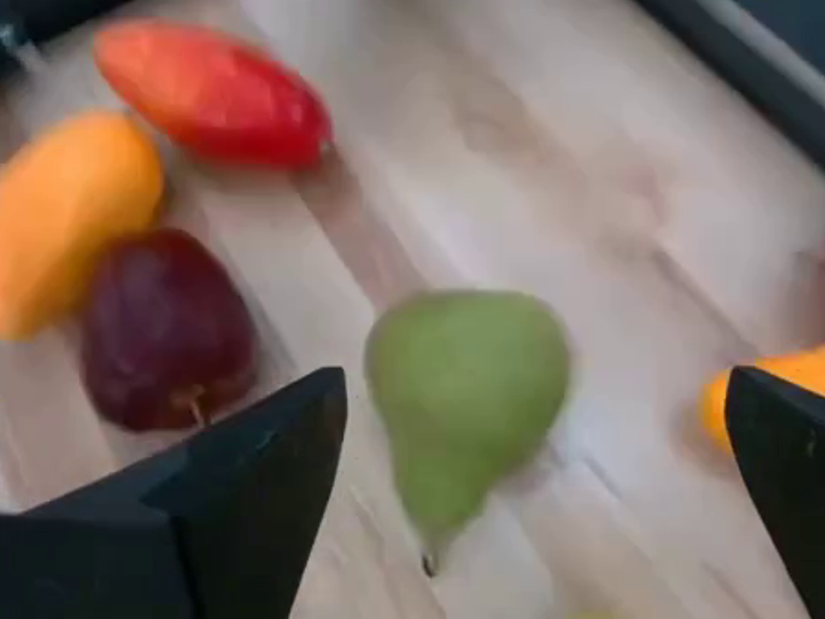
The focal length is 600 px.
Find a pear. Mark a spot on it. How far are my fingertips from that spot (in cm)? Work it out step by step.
Where the fingertips would meet: pixel (537, 393), depth ~ 10.9 cm
Pear: pixel (465, 346), depth ~ 20.6 cm
Forward = object depth - fingertip depth = 20.6 - 10.9 = 9.7 cm
Right of the fingertips ~ -1.5 cm
Down from the fingertips ~ 0.0 cm
Total distance = sqrt(forward**2 + right**2 + down**2) = sqrt(9.7**2 + (-1.5)**2 + 0.0**2) = 9.8 cm
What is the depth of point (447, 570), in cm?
24.0
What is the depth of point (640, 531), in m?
0.24
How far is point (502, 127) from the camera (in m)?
0.32
